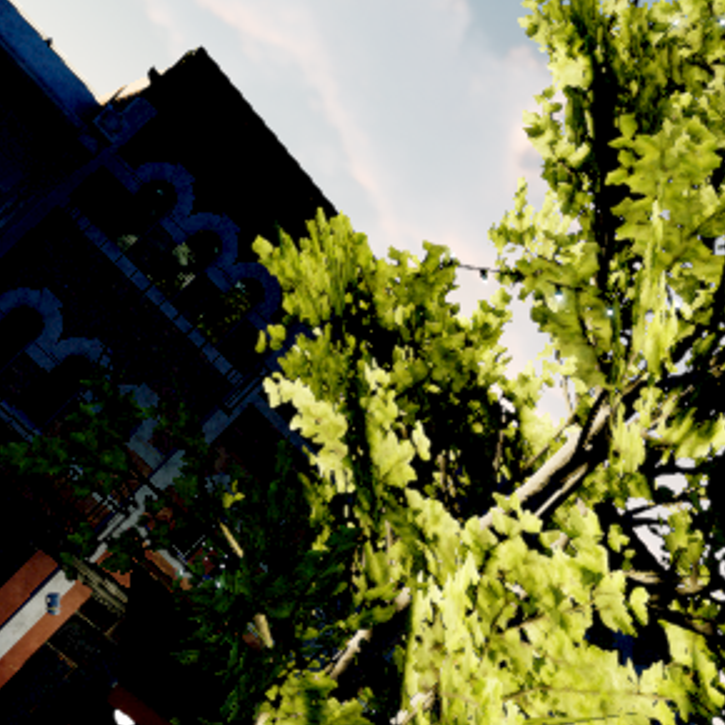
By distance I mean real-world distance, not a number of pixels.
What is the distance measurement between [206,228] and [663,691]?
8078 mm

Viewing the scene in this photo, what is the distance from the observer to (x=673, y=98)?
808cm

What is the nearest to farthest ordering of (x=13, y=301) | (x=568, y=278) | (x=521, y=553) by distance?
(x=521, y=553) < (x=568, y=278) < (x=13, y=301)

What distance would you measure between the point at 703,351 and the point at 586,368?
3.39ft

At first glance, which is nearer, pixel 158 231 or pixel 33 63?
pixel 33 63

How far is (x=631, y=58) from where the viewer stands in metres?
7.52

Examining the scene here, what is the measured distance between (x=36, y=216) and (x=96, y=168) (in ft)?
3.28

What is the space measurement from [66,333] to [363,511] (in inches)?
222

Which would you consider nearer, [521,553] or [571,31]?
[521,553]

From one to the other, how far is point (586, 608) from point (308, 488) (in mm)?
2826

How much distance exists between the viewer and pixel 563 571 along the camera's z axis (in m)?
5.64

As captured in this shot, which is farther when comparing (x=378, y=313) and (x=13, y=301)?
(x=13, y=301)

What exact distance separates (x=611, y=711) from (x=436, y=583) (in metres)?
1.48

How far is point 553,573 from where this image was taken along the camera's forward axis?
5.69m

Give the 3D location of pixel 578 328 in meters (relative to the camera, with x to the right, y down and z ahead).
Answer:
(1.77, -0.33, 6.94)

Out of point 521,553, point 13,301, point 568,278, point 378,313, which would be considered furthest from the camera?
point 13,301

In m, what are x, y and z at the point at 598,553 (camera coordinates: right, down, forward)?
(1.45, 1.16, 5.43)

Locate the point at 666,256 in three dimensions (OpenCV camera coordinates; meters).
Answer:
(2.32, -0.87, 6.43)

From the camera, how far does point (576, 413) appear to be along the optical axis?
9.24 metres

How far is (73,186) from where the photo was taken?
1001 centimetres

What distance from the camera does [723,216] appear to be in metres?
6.16

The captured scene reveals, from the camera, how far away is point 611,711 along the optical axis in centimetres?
549

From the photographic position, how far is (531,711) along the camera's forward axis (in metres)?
5.95
